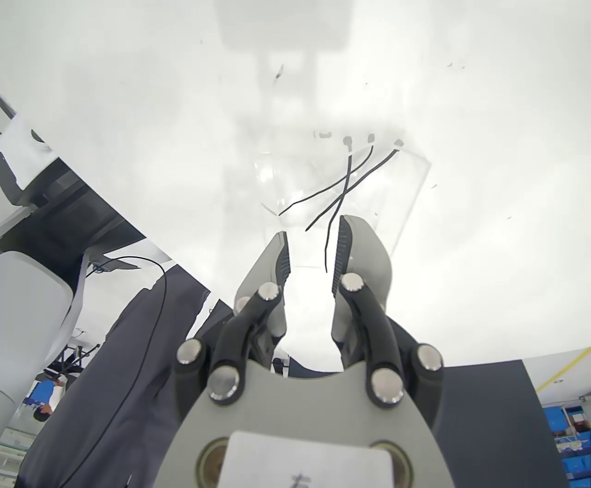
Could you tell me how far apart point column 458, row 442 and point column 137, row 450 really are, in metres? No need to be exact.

Estimated: 0.76 m.

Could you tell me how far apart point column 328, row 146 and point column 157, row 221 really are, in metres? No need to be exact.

Estimated: 0.17 m.

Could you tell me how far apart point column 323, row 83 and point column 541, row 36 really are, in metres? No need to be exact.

Estimated: 0.11 m.

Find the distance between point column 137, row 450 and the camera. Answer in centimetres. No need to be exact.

Its depth is about 42 cm.

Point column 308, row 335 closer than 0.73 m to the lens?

yes

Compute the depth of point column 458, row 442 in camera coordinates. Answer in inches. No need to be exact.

Its depth is about 20 in.

